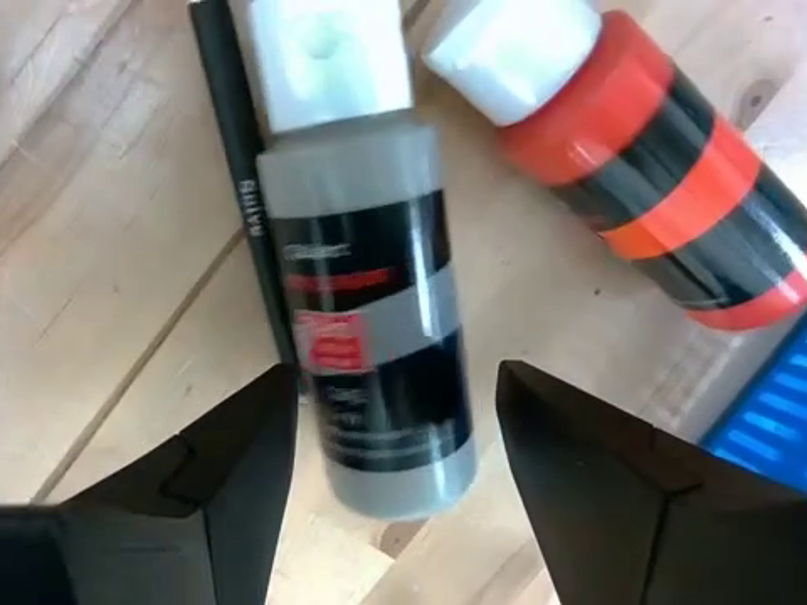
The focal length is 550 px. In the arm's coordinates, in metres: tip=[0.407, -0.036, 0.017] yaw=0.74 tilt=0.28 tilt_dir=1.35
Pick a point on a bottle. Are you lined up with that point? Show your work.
Bottle: pixel (617, 135)
Where the gripper would land: (412, 391)
Error right in the picture ≈ 0.036 m
Error up in the picture ≈ 0.050 m
Picture right, in the arm's axes = (cos(yaw), sin(yaw)) = (cos(0.74), sin(0.74)) = (0.738, 0.674)
Picture up, in the arm's axes = (-sin(yaw), cos(yaw)) = (-0.674, 0.738)
Move = error right × picture right + error up × picture up = 0.036 × (0.738, 0.674) + 0.050 × (-0.674, 0.738) = (-0.007, 0.061) m
Goal = tip + move = (0.407, -0.036) + (-0.007, 0.061) = (0.400, 0.025) m
Distance to move = √((-0.007)² + 0.061²) = 0.061 m
Lined up (within 0.02 m)? 0.061 ≥ 0.02, so no
